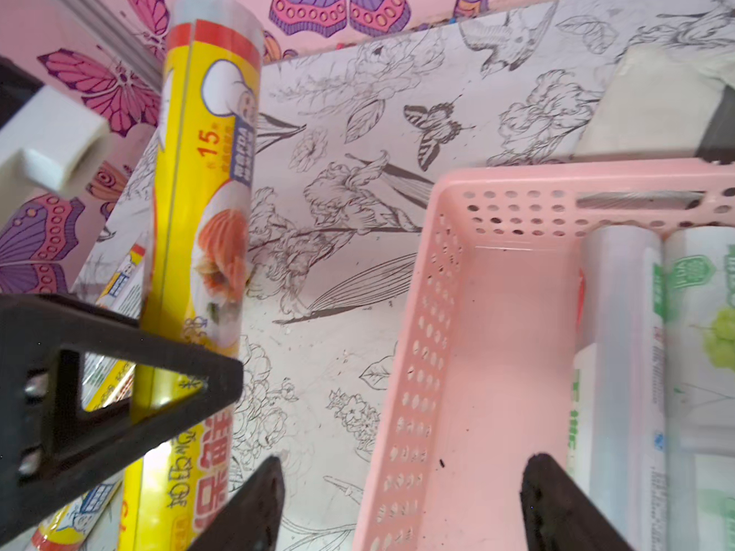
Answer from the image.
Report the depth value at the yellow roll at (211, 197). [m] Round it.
0.16 m
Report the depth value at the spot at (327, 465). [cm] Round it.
31 cm
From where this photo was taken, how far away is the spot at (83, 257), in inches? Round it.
27 in
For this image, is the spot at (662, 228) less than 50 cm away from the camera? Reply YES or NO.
YES
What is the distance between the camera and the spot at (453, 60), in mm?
420 mm
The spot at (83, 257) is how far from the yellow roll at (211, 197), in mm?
657 mm
